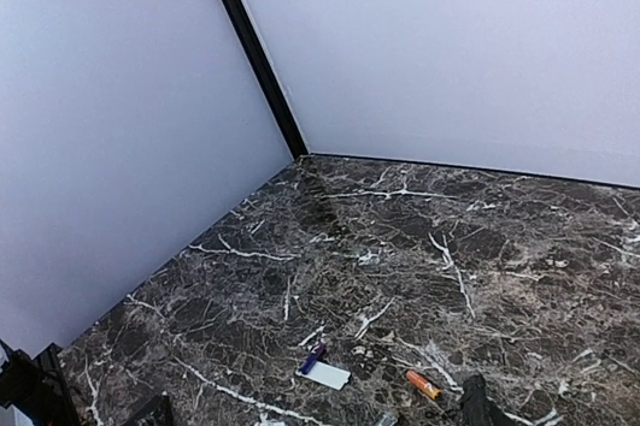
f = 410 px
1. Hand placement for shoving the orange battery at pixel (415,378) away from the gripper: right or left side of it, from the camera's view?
left
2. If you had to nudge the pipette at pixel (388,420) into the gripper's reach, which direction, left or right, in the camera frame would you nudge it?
left
